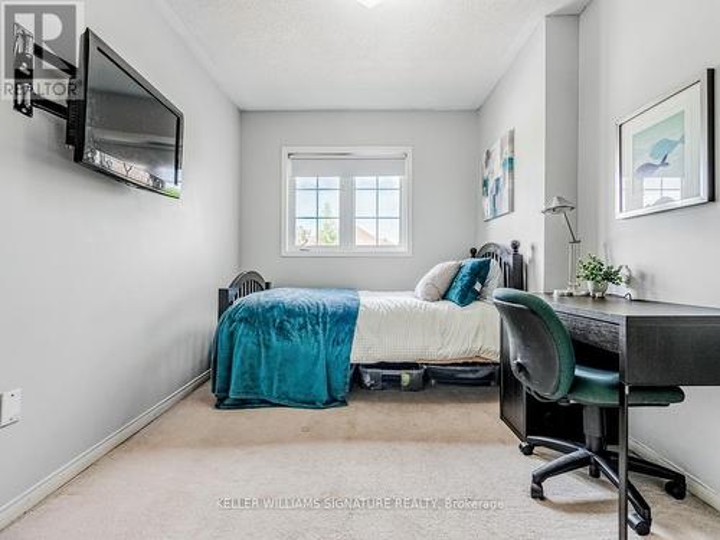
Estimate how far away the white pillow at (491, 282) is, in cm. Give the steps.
Edge pixels: (494, 259), (482, 300)
Actual size ≈ 33.6 cm
Apparent size = sqrt((494 - 482)^2 + (300 - 259)^2) = 43 px
Focal length ≈ 420 px
Depth = focal length * actual size / apparent size = 420 * 33.6 / 43 = 328.2 cm
